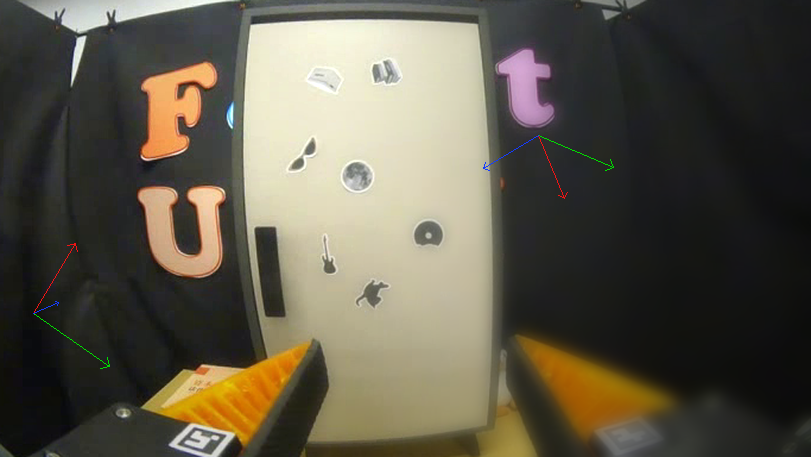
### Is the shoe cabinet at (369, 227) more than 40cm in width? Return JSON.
{"answer": false}

